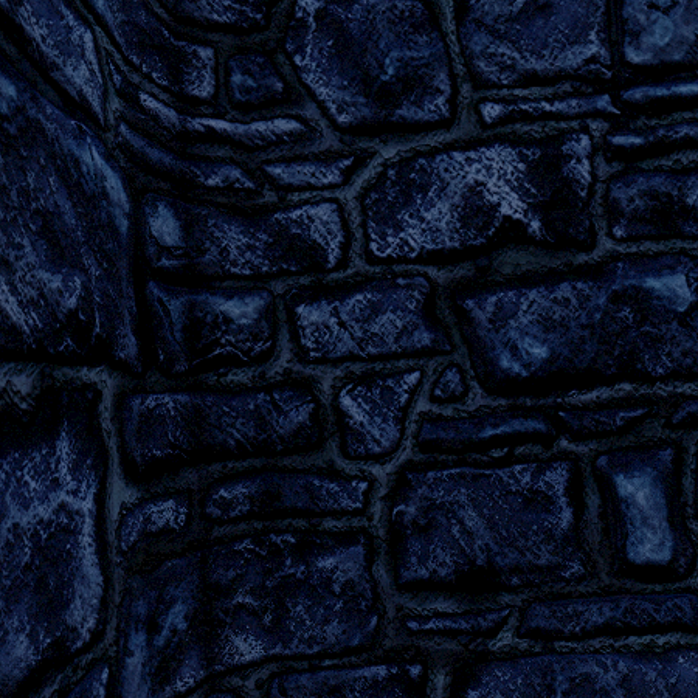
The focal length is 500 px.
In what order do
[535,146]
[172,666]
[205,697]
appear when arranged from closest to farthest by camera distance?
1. [172,666]
2. [205,697]
3. [535,146]

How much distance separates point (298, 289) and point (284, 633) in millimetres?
1542

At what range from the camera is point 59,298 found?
144cm

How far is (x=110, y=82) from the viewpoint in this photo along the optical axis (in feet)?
6.22

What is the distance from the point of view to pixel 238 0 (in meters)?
2.51

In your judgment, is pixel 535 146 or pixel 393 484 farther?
pixel 535 146

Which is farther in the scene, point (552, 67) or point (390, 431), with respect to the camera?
point (552, 67)

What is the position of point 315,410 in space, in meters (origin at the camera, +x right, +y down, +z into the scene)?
(-0.15, 0.28, 2.28)

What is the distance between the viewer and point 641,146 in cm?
236

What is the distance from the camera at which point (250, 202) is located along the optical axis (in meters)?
2.39

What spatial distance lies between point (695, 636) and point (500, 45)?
112 inches

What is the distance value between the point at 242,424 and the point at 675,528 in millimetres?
1967

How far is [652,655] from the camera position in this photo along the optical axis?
212cm

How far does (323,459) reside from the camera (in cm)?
225

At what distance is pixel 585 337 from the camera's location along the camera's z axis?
227cm

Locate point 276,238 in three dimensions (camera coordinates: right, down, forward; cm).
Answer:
(-34, -53, 237)

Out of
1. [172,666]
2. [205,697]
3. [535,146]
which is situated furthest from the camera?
[535,146]

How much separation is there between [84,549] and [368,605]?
1.25 meters

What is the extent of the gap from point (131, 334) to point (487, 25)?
2230mm

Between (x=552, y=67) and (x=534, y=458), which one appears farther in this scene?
(x=552, y=67)

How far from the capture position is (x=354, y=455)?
88.5 inches

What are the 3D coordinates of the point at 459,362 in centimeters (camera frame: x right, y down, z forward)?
(51, 6, 228)

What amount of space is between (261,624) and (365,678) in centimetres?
51
